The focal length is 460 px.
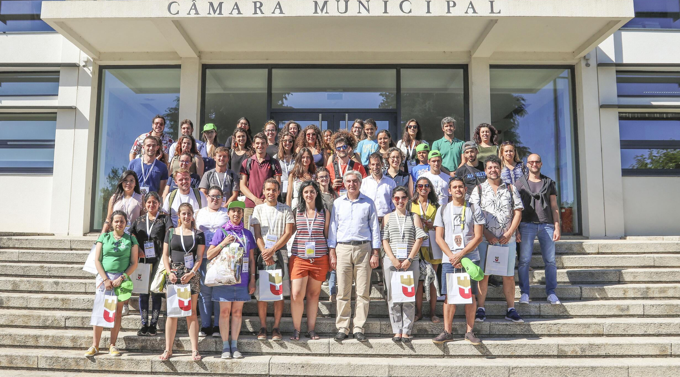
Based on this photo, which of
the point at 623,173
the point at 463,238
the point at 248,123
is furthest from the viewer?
the point at 623,173

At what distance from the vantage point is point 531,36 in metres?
8.16

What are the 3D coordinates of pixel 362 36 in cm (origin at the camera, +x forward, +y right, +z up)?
(823, 40, 272)

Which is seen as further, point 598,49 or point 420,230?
point 598,49

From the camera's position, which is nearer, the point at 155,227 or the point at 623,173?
the point at 155,227

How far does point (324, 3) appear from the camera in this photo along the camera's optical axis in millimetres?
7374

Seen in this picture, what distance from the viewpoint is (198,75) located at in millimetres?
8976

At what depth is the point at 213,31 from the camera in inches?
315

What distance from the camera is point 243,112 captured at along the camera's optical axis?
9.15 metres

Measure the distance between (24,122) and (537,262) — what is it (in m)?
9.52

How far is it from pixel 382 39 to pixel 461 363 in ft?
19.3

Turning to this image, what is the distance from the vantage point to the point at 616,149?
8.55 metres

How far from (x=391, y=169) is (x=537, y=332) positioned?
2524mm

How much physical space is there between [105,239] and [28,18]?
6731 millimetres

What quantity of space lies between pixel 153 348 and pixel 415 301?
289cm

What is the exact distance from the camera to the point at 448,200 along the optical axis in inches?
228

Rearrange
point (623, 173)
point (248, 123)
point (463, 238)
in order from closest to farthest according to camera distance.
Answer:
point (463, 238)
point (248, 123)
point (623, 173)

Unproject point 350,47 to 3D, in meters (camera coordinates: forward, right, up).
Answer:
(8.78, 0.20, 2.69)

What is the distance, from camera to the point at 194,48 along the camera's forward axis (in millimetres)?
8750

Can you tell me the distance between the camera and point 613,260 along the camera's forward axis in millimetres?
6473

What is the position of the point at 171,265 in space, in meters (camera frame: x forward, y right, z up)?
(4.82, -1.77, -0.81)

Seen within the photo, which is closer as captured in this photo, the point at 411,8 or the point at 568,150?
the point at 411,8

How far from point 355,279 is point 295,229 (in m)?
0.88
